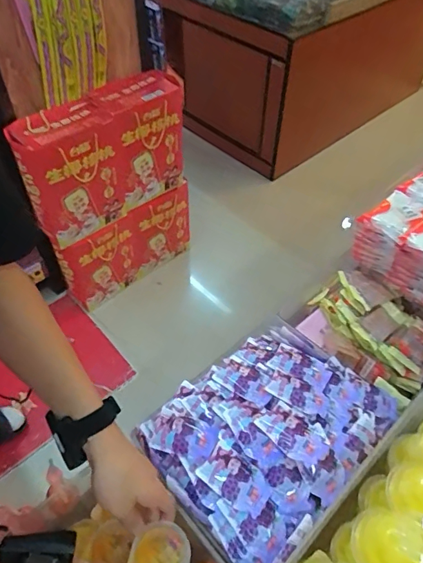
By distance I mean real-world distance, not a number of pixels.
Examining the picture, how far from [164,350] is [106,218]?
1.966 ft

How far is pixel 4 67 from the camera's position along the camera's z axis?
3.940 ft

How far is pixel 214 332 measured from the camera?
1.892 m

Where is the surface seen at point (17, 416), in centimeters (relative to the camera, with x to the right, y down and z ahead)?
(-62.6, 43.6, 142.6)

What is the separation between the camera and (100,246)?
1584 millimetres

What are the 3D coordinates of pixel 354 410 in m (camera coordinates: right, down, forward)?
(0.195, 0.175, 0.597)

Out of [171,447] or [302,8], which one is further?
[302,8]

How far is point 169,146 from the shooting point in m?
1.547

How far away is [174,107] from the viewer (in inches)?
57.36

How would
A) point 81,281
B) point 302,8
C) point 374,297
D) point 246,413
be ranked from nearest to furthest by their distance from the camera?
1. point 246,413
2. point 374,297
3. point 81,281
4. point 302,8

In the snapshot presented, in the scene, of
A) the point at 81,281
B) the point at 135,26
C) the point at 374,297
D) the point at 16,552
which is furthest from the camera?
the point at 81,281

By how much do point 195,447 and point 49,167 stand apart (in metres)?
0.995

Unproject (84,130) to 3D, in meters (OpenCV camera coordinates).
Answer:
(-0.369, -0.438, 1.276)

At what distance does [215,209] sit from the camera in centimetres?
225.0

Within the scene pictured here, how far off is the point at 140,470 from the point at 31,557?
0.412 feet

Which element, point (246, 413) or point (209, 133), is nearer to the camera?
point (246, 413)

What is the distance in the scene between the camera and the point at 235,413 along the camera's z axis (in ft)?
1.864

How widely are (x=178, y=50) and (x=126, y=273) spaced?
1421 mm

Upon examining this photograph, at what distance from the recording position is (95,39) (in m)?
1.262

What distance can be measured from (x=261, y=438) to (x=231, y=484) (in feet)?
0.209

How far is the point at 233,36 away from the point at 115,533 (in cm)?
216.8

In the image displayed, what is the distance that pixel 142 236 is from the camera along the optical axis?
172.9 centimetres

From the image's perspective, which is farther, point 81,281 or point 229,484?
point 81,281
